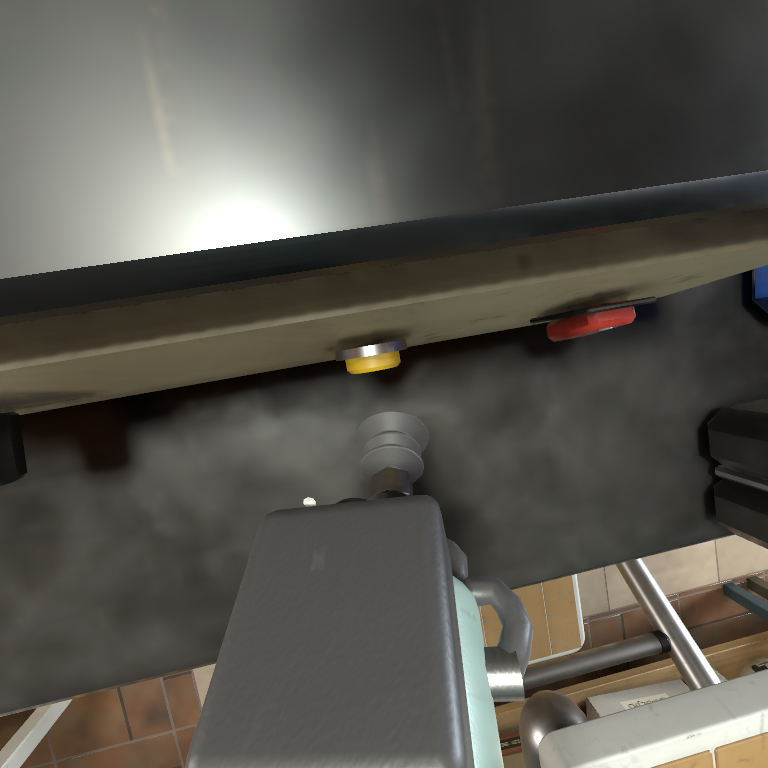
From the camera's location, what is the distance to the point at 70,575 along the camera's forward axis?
0.591 ft

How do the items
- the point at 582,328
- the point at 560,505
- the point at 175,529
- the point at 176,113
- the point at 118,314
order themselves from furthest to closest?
the point at 560,505 → the point at 175,529 → the point at 582,328 → the point at 118,314 → the point at 176,113

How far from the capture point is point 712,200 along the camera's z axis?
0.064m

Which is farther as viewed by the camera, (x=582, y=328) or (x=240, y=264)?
(x=582, y=328)

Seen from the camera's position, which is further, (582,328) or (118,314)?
(582,328)

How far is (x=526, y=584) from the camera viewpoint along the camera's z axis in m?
0.208

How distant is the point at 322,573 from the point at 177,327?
0.183 feet

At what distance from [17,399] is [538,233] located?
0.502ft

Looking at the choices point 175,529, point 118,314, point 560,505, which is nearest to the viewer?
point 118,314

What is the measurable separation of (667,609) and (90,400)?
3.216 feet

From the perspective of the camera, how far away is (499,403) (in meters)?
0.198

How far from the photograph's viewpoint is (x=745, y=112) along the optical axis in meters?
0.061

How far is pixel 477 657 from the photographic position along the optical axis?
7.3cm

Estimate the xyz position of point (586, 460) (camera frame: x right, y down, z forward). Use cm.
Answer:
(10.7, 4.1, 20.6)

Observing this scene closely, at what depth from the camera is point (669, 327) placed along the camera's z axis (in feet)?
0.677

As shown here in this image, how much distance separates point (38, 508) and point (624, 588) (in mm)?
1639

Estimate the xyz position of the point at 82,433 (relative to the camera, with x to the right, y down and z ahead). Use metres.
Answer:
(-0.137, 0.022, 0.176)

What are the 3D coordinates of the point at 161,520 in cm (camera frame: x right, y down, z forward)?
(-10.5, 6.4, 18.3)

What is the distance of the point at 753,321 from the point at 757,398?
0.140 ft

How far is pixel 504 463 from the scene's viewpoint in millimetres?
201

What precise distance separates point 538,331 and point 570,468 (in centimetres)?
7.4

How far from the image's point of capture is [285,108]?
0.053m

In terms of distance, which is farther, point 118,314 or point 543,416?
point 543,416
